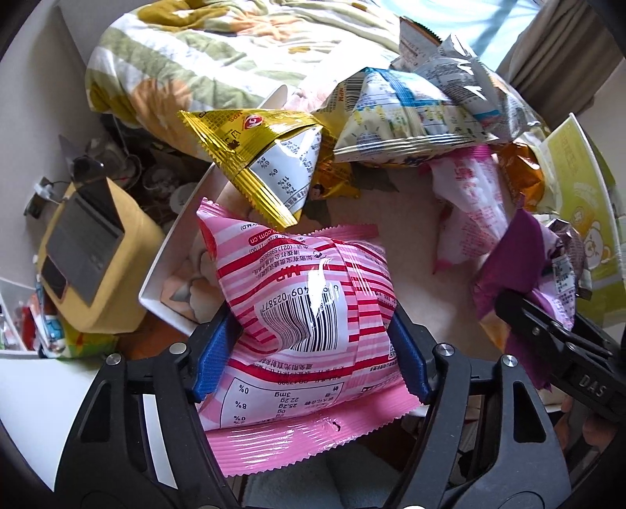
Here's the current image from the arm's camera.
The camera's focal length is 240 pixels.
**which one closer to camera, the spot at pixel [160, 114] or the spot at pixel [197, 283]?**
the spot at pixel [197, 283]

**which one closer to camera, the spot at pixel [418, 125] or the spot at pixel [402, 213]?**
the spot at pixel [418, 125]

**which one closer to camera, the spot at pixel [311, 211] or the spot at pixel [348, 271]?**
the spot at pixel [348, 271]

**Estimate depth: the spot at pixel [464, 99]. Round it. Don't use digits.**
twelve centimetres

